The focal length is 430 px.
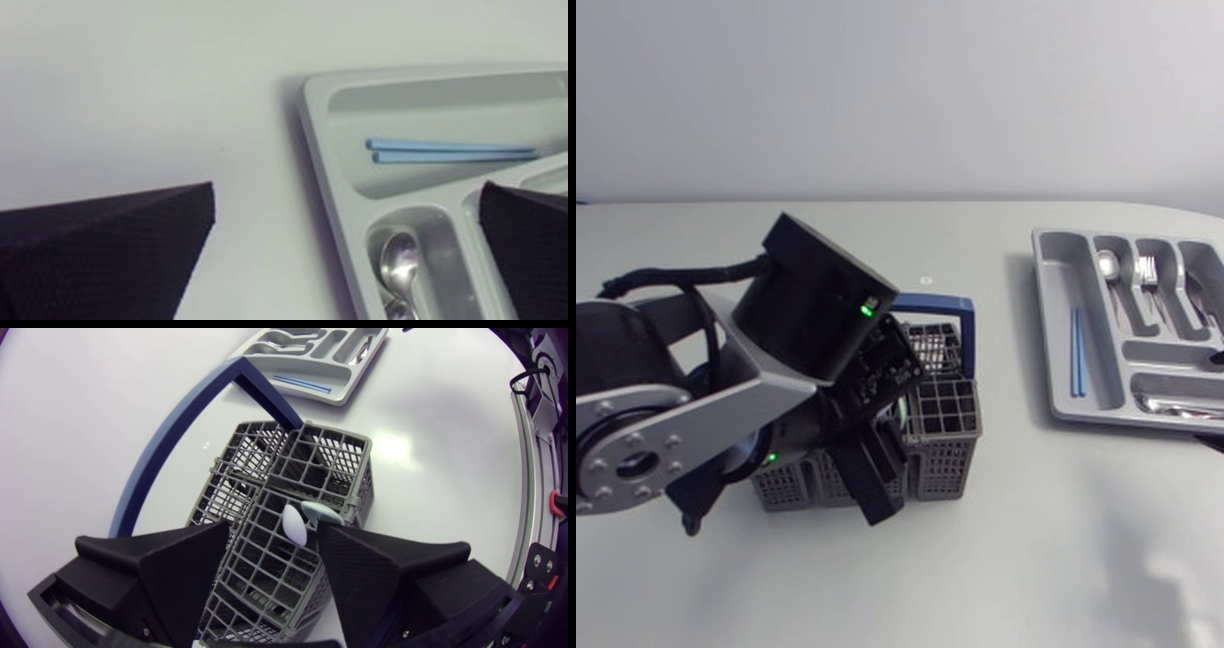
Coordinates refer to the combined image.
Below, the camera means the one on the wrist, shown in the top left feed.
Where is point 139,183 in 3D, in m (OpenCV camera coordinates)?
(-0.080, 0.015, 0.232)

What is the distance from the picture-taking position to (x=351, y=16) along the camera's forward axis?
336 mm

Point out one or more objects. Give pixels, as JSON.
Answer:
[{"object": "organizer", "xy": [330, 134]}]

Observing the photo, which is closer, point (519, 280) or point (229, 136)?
point (519, 280)

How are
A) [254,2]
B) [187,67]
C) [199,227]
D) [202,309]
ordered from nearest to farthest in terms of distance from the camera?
[199,227], [202,309], [187,67], [254,2]

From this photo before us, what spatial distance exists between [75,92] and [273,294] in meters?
0.162

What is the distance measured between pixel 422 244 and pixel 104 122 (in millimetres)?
204

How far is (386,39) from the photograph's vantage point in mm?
339

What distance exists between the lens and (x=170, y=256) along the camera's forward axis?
3.40 inches

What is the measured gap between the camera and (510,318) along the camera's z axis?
0.254m

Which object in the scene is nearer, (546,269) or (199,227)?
(546,269)

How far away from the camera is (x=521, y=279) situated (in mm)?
81

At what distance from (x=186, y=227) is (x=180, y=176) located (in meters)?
0.153

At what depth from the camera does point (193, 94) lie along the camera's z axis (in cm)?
26.3

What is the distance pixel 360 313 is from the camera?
0.710ft

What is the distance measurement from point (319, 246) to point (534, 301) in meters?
0.181

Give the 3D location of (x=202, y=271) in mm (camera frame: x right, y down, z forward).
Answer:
(-44, 60, 226)

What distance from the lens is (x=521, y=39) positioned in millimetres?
417
